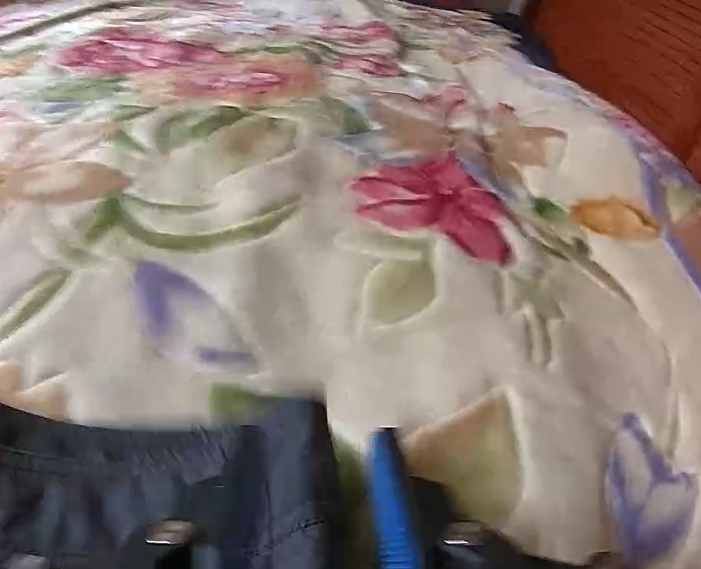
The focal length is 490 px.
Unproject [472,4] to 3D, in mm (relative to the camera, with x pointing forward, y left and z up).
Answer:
(1506, -441, 991)

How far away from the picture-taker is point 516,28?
1252mm

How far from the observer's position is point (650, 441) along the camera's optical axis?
0.259 meters

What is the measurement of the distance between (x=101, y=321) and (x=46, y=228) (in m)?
0.100

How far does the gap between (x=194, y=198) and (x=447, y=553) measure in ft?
1.027

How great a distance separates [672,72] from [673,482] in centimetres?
79.1

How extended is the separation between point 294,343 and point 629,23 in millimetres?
1004

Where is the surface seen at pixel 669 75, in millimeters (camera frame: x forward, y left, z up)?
(709, -588, 393)

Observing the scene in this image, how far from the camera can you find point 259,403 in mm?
235

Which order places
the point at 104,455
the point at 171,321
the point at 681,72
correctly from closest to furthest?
the point at 104,455 → the point at 171,321 → the point at 681,72

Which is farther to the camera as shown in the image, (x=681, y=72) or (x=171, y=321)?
(x=681, y=72)

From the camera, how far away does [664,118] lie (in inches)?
28.81

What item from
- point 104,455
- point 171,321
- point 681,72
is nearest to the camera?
point 104,455

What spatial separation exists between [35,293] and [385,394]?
21.0cm

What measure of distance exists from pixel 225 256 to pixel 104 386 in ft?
0.376

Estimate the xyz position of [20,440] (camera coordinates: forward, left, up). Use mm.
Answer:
(190, 157, -72)

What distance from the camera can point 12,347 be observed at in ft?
0.720

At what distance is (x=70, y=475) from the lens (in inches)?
7.33

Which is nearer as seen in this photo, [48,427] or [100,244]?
[48,427]

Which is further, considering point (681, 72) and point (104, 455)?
point (681, 72)

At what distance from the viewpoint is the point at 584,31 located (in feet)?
3.164

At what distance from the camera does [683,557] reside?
0.200 meters

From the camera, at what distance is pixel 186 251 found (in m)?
0.297
